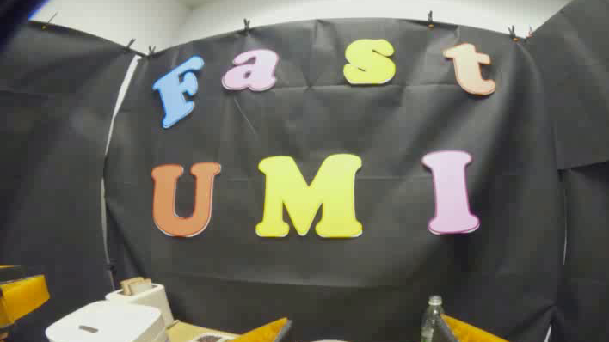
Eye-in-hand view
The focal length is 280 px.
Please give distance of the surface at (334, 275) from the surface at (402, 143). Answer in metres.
about 0.563 m
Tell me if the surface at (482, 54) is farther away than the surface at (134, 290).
yep
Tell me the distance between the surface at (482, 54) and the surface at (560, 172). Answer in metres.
about 0.656 m
